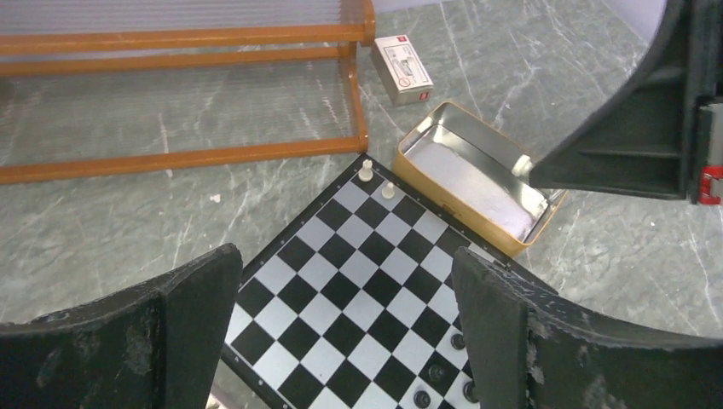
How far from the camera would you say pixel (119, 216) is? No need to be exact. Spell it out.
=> forty-two centimetres
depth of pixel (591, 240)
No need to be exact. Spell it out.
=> forty-six centimetres
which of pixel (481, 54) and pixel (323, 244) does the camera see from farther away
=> pixel (481, 54)
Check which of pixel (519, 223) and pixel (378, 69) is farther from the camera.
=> pixel (378, 69)
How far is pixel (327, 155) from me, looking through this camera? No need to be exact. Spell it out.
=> forty-nine centimetres
